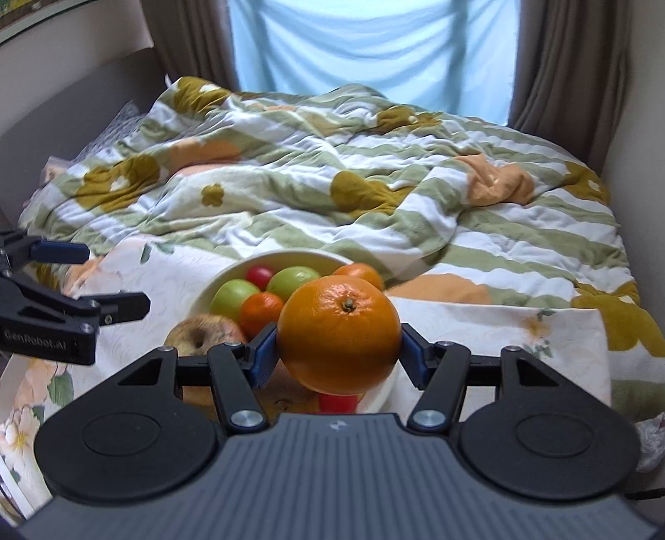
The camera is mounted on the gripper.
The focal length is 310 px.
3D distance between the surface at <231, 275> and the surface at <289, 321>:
196 mm
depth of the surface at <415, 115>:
999 mm
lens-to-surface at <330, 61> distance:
1209 mm
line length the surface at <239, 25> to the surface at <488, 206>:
1358 mm
